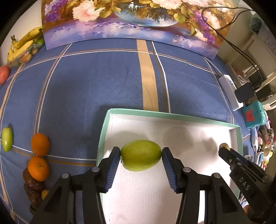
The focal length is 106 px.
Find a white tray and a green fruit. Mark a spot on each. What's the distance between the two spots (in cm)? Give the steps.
White tray: pixel (172, 115), depth ≈ 14.0 cm
Green fruit: pixel (141, 155), depth ≈ 10.4 cm
Offset across the image ≈ 6.1 cm
Depth offset = 14.0 − 10.4 = 3.6 cm
Total distance = √(offset across the image² + depth offset²) = √(6.1² + 3.6²) = 7.1 cm
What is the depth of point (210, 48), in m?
0.24
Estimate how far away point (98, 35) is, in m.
0.20
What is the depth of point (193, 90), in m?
0.20
